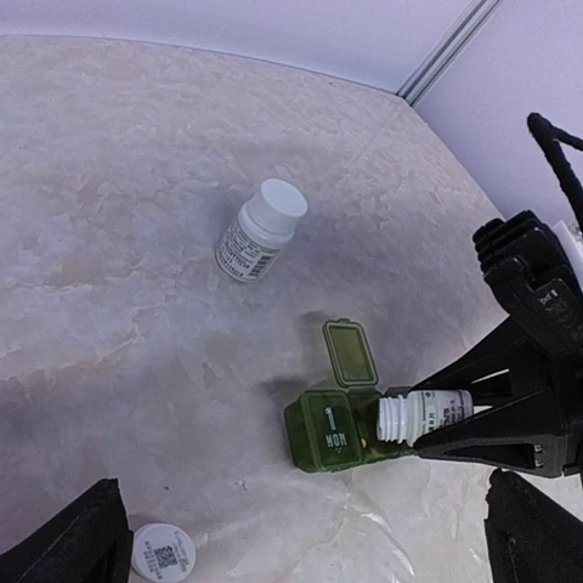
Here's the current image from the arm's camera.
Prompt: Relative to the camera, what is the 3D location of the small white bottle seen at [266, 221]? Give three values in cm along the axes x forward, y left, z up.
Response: (22.3, 1.8, 3.7)

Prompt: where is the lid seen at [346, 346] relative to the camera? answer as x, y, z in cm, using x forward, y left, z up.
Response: (24.0, -2.6, -3.1)

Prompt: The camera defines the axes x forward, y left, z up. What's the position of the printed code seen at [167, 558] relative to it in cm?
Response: (14.0, 5.2, -10.3)

